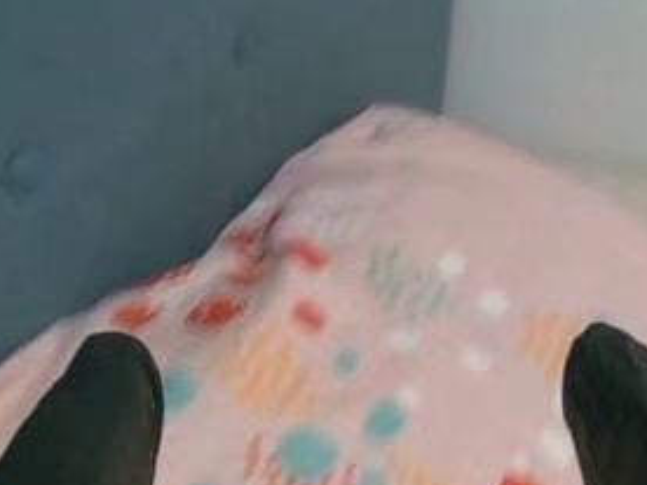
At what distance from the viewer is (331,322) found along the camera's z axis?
51.4cm

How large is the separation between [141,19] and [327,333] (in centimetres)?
19.7

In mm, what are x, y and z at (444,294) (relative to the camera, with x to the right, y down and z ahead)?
(69, 29, 556)

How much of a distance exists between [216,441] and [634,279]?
0.332m

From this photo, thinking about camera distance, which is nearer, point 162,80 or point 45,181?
point 45,181

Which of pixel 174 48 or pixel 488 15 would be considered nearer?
pixel 174 48

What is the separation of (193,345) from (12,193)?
4.52 inches

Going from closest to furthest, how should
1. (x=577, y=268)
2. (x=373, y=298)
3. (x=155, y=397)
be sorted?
(x=155, y=397) → (x=373, y=298) → (x=577, y=268)

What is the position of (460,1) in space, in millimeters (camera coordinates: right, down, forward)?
(141, -250, 1001)

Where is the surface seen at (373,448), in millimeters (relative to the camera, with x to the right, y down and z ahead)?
(24, 97, 453)

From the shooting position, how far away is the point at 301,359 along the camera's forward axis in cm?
48.3

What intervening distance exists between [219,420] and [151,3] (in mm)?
234

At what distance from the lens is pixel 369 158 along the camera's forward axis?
685 millimetres

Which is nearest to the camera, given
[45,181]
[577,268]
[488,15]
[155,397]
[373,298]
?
[155,397]

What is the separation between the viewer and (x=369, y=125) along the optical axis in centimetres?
76.0

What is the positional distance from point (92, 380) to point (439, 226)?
528mm

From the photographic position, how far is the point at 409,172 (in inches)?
26.28

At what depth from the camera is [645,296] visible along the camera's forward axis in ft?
2.066

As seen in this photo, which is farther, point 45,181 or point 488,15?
point 488,15

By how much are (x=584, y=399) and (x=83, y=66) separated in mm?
426

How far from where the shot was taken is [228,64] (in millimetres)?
615

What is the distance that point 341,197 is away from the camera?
0.625 m

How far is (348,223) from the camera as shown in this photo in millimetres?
598
